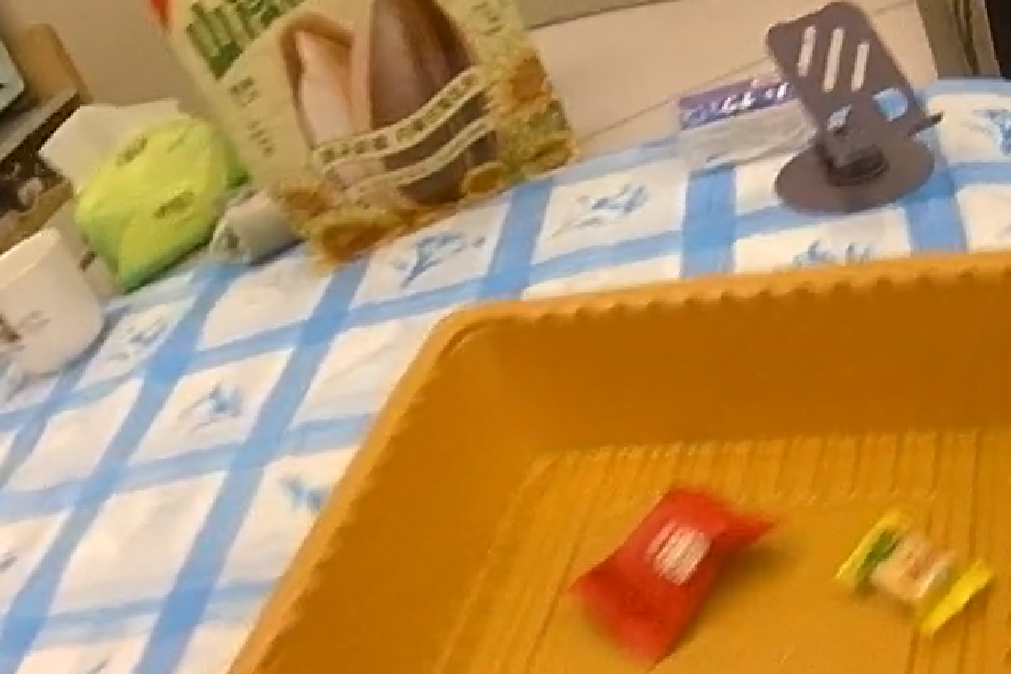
### How wide is the red snack at column 655, row 578, so I know how far to open the claw?
33 mm

### real length of the red snack at column 655, row 578?
61 mm

### Quick one: depth of the orange plastic tray at column 957, row 393?
406 mm

### What is the distance between the camera and the red snack at column 655, row 578?
389 mm

